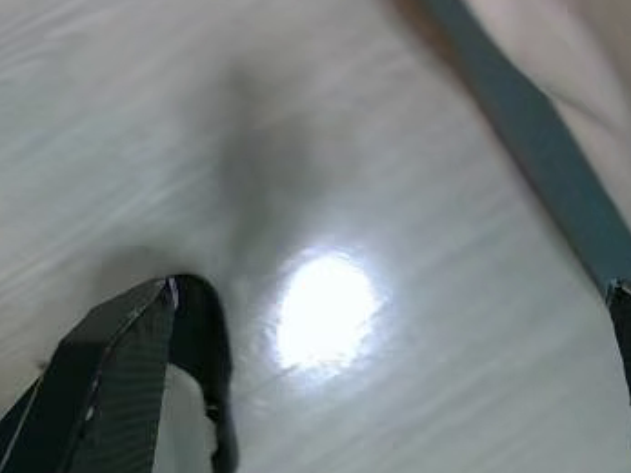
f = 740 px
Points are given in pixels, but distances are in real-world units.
pixel (235, 453) to pixel (437, 204) dist = 28.2 cm
camera-to-pixel (53, 90) distance = 64.8 cm
pixel (91, 262) camera depth = 64.8 cm
camera range to pixel (373, 115) = 65.5 cm
pixel (93, 355) z distance from camera = 8.5 cm
pixel (213, 377) depth from viewpoint = 62.2 cm
